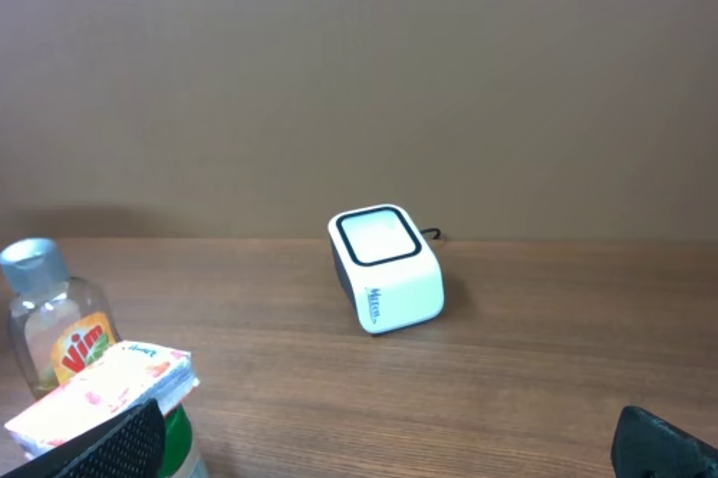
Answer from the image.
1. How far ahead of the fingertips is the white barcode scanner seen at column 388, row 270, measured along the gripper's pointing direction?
~325 millimetres.
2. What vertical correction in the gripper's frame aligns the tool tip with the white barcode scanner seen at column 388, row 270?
124 millimetres down.
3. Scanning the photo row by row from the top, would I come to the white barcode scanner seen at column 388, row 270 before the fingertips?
Yes.
